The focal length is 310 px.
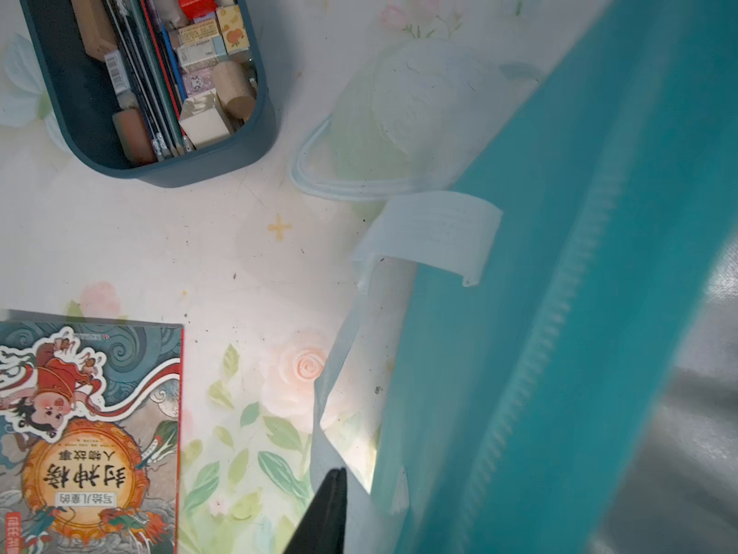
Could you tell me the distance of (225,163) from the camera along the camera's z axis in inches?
11.21

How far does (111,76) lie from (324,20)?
0.645 feet

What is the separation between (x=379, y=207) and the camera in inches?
12.22

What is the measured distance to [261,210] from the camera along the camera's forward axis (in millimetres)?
314

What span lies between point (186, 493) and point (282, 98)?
1.228ft

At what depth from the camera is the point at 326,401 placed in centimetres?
30.4

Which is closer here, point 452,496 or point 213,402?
point 452,496

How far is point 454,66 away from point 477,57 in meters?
0.03

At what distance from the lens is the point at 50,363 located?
311mm

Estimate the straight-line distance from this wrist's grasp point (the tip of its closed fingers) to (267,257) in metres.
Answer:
0.25

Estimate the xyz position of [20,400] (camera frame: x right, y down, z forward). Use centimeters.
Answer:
(-32.9, 10.9, 30.7)

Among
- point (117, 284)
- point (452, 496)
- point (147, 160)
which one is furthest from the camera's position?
point (117, 284)

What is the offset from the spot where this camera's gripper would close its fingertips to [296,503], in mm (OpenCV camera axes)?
(-77, 156, 211)

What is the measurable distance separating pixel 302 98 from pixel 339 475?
0.32 m

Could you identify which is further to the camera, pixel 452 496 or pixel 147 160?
pixel 147 160

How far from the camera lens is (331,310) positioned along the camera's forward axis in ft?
1.01

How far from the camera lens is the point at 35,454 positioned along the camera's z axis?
12.05 inches

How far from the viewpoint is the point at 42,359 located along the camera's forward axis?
310 millimetres

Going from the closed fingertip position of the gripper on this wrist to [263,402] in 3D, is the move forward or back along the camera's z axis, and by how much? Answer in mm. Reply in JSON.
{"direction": "forward", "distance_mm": 214}

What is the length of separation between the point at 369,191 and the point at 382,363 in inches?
6.25

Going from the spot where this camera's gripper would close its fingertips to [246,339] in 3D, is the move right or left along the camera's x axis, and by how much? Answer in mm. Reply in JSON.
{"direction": "left", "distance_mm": 125}

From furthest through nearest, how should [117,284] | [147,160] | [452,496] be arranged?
[117,284], [147,160], [452,496]

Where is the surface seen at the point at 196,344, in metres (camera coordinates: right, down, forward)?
(-0.167, 0.063, 0.311)

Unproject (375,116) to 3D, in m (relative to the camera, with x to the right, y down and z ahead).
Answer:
(0.007, -0.146, 0.314)

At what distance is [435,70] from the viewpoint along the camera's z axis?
0.31 metres

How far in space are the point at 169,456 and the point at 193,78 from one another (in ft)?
1.09
